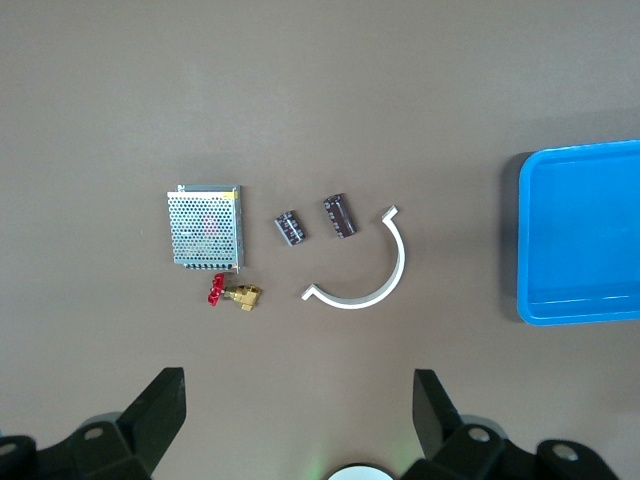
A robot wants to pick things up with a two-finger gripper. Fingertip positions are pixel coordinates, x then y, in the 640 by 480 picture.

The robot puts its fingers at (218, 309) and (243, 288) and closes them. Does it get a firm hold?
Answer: No

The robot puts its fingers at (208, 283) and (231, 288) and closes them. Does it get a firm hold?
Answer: Yes

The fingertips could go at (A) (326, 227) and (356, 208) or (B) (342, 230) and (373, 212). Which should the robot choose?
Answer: A

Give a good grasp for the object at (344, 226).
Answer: [[325, 222], [355, 208]]

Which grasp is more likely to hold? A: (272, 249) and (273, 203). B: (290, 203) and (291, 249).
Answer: B

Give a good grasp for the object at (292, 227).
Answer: [[278, 234], [304, 218]]

